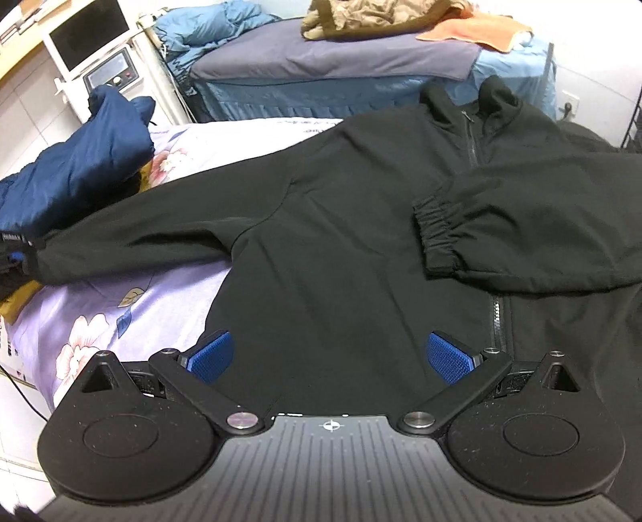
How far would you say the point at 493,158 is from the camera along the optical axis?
321 millimetres

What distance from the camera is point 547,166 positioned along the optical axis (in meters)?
0.274

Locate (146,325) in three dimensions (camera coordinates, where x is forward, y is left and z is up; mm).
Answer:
(307, 224, -75)

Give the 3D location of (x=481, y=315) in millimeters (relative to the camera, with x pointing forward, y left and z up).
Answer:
(236, -131, -46)

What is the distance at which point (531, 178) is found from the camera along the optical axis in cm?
27.5

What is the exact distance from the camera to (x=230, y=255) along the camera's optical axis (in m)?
0.333

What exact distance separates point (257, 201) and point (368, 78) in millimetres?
600

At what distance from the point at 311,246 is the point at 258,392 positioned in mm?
153

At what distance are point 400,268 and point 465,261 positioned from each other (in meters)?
0.062

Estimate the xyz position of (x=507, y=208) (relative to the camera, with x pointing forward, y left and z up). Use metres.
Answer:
(0.252, -0.172, 0.054)

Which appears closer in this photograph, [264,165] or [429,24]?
[264,165]

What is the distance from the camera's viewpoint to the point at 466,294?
9.82 inches

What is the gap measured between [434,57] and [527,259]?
575 millimetres

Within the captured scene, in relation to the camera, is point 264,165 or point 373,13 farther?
point 373,13

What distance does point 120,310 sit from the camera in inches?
12.80

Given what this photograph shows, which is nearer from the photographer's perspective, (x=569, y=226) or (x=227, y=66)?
(x=569, y=226)

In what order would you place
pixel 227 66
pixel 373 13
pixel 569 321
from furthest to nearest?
pixel 227 66
pixel 373 13
pixel 569 321

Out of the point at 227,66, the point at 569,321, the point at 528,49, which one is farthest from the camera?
the point at 227,66

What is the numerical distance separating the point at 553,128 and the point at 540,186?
15.1 centimetres

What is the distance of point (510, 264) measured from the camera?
0.781 feet

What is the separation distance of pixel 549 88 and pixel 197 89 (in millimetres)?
1438

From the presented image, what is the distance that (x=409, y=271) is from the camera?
0.902ft

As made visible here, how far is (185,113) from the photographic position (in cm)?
101.5
